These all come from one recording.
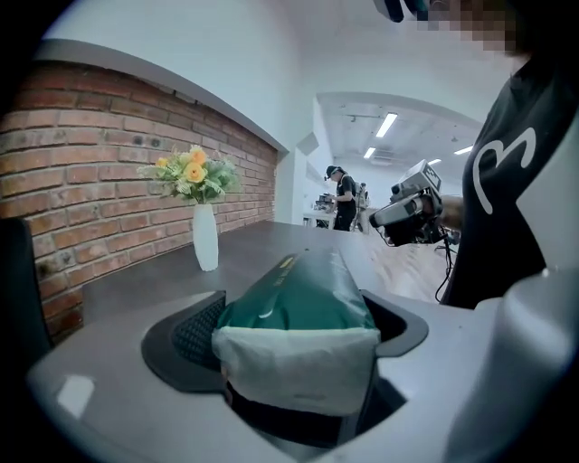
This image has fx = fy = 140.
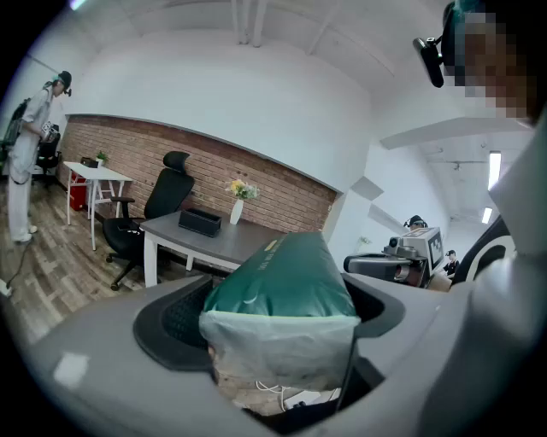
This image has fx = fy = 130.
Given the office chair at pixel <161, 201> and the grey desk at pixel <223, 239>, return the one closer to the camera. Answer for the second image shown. grey desk
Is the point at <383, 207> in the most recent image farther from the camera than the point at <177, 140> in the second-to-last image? yes
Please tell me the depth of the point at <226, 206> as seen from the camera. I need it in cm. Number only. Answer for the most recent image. 124.7
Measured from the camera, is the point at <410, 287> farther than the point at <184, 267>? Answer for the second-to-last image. yes
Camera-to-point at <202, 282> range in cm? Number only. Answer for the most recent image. 9.2
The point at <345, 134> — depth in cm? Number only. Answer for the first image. 356.5
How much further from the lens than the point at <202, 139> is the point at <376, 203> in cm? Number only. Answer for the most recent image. 30.7
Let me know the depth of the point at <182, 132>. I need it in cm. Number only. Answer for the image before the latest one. 41.1
